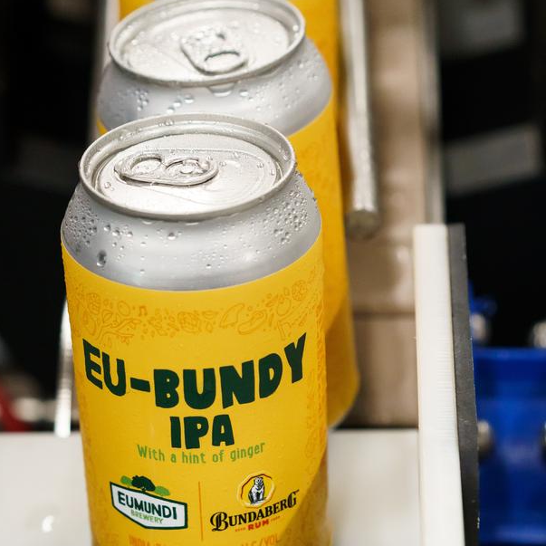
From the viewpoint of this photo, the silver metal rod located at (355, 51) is 802 millimeters away.
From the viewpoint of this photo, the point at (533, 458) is 705 millimeters away.
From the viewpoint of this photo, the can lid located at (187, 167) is 545 millimeters away.
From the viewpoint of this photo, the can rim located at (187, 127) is 562 millimeters away.
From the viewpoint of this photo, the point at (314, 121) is 588 millimeters away.
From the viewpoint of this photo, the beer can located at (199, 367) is 534 millimeters away.
